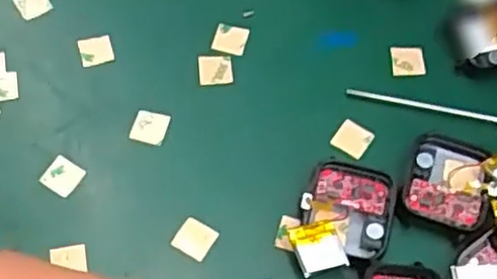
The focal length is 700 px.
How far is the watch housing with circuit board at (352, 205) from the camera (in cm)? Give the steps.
Opposite edges: (350, 164), (350, 260)
Physical size ≈ 4.1 cm
Size in the image = 260 - 164 = 96 px
Depth = focal length · physical size / size in the image = 700 · 4.1 / 96 = 29.9 cm
